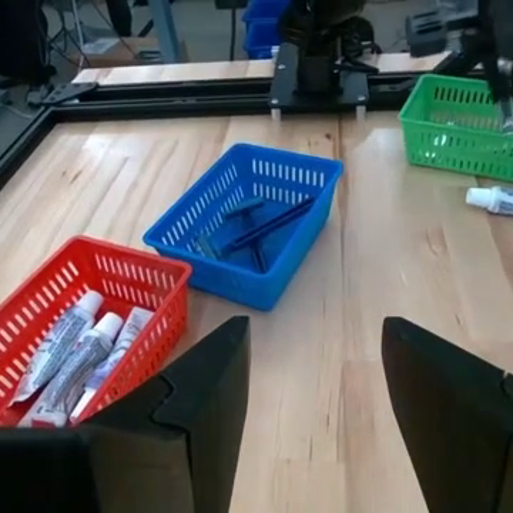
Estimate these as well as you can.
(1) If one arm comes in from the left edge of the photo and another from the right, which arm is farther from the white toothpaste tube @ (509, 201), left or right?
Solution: left
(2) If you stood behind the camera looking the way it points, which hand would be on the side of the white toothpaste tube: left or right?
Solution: right
